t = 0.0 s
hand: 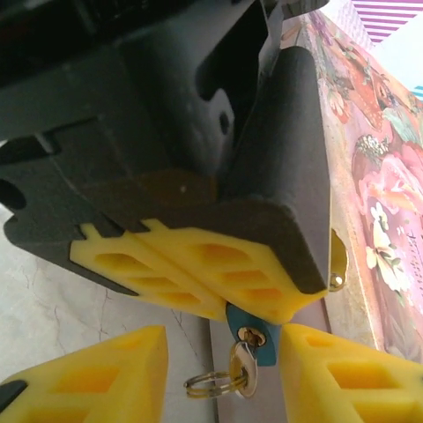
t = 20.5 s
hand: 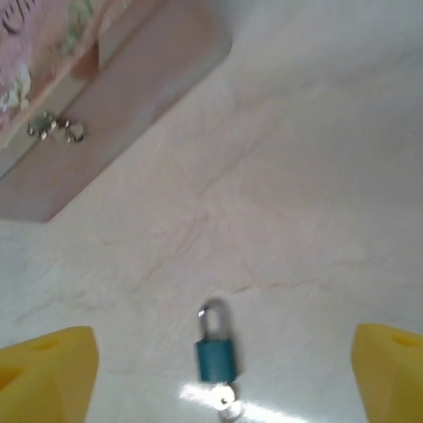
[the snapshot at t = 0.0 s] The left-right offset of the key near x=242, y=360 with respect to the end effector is 0.5 cm right.
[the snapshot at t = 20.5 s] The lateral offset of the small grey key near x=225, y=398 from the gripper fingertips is 0.3 cm right.
